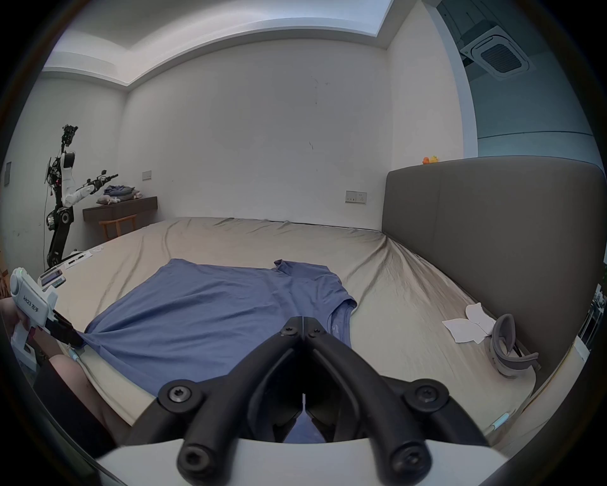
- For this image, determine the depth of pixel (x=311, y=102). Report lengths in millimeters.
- around 1192 mm
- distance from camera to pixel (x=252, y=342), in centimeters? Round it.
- around 32 cm
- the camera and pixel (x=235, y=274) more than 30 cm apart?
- yes
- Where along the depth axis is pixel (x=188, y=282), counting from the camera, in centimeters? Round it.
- around 50 cm
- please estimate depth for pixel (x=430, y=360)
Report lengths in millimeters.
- around 259 mm
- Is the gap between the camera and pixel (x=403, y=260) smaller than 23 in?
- no
